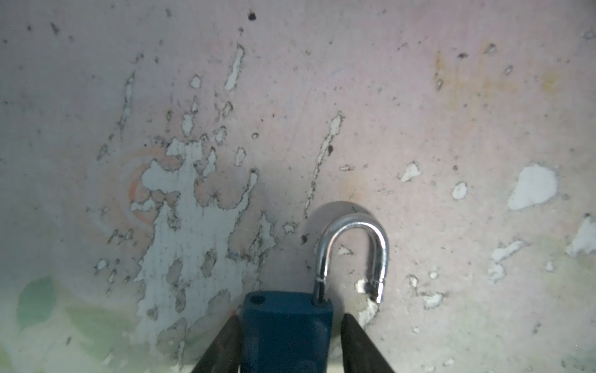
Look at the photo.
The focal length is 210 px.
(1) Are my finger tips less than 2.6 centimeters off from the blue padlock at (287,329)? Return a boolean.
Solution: True
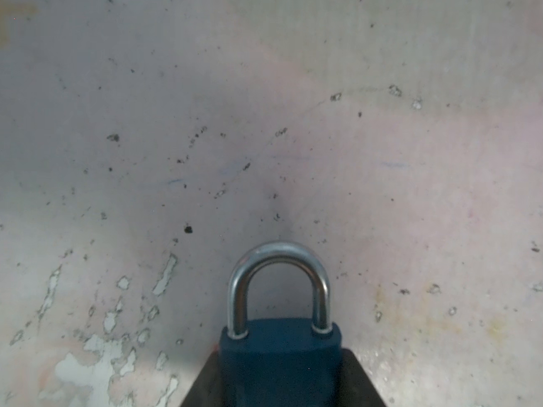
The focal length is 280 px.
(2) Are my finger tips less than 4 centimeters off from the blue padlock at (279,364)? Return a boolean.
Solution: True
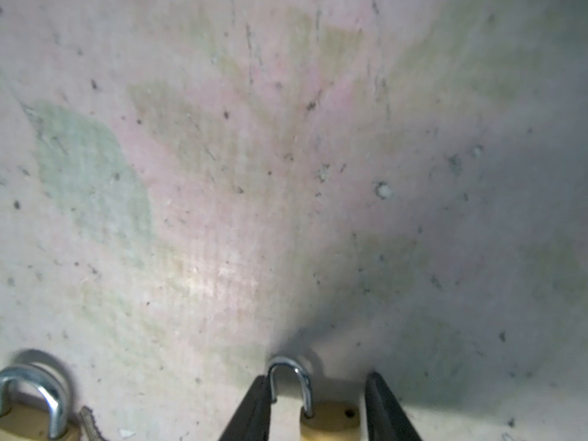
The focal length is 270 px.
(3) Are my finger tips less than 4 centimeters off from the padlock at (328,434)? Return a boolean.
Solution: True
